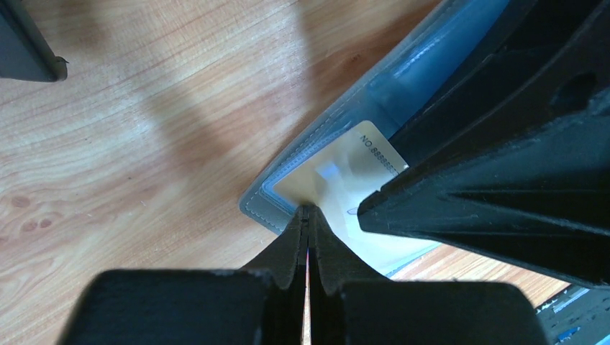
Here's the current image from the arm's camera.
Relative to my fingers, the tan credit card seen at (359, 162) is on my right.
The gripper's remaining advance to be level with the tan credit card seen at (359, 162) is 0.8 cm.
